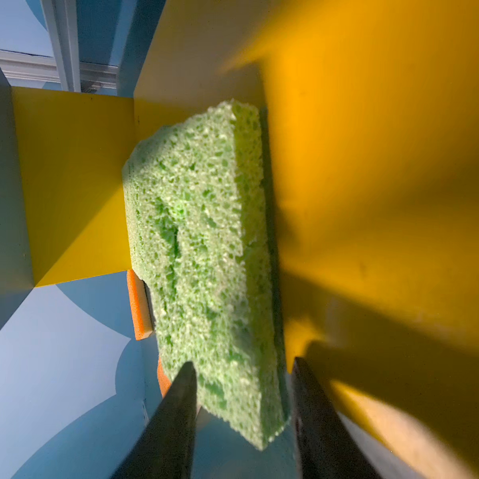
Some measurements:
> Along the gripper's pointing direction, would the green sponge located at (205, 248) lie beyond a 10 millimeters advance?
Yep.
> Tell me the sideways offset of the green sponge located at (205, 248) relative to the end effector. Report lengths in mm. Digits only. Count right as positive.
-12
